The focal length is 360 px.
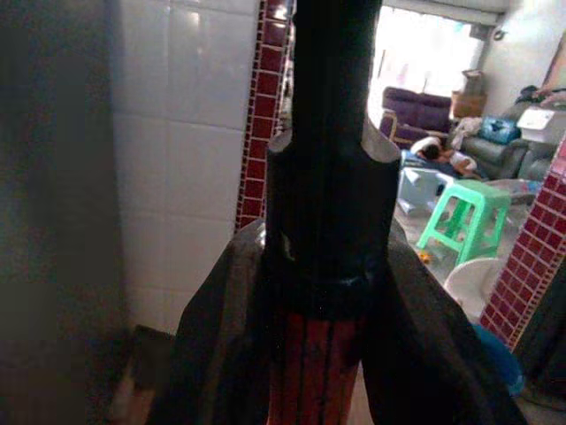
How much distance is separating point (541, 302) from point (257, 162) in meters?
0.88

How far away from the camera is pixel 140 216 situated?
82.3cm

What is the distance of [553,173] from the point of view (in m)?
1.02

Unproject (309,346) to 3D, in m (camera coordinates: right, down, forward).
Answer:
(0.005, 0.027, 0.072)

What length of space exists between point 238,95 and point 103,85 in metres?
0.25

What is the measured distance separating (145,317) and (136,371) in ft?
0.42

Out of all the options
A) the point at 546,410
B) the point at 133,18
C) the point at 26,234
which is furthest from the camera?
the point at 546,410

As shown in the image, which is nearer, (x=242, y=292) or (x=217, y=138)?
(x=242, y=292)

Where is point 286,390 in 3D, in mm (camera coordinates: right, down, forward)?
(0, 41, 82)

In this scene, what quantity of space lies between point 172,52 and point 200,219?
0.35 m

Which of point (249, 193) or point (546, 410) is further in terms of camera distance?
point (546, 410)

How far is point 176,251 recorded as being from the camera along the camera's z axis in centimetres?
86.0

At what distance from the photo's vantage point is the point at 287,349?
0.07 metres

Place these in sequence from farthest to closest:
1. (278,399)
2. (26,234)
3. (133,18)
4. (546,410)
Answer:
(546,410), (133,18), (26,234), (278,399)

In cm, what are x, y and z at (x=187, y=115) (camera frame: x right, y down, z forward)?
(-20.6, -20.0, 74.5)

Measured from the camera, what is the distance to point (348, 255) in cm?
6.2

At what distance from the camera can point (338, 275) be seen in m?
0.06

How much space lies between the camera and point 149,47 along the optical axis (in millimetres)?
690

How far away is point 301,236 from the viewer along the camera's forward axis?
0.06 metres

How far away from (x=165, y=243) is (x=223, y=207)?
165mm

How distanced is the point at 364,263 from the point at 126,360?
0.99 m

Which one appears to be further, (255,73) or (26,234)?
(255,73)

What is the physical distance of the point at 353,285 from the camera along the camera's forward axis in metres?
0.07
